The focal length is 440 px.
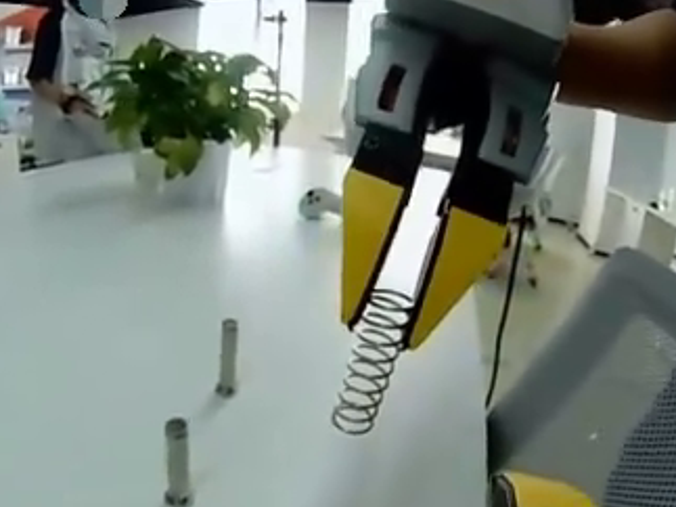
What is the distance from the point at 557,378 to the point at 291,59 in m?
5.11

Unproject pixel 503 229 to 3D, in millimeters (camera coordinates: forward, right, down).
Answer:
(139, 55, -8)

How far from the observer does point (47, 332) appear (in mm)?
332

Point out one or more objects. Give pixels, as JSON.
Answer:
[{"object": "spring", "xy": [373, 361]}]

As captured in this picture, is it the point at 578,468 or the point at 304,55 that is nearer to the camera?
the point at 578,468

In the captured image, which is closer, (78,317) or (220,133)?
(78,317)

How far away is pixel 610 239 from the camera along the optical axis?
13.166 feet

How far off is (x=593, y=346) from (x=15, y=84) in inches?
205.08

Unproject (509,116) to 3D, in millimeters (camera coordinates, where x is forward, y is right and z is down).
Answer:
(157, 68, -52)

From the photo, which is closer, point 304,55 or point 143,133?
point 143,133

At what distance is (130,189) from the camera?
0.91 meters

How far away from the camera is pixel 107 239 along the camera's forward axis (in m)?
0.58

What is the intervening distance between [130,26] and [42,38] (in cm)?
477.7

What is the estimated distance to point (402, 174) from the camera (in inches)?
5.71

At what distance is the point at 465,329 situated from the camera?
45.9 centimetres

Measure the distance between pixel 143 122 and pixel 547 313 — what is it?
8.619ft

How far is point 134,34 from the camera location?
16.363 feet

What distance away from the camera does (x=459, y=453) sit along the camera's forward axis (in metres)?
0.28
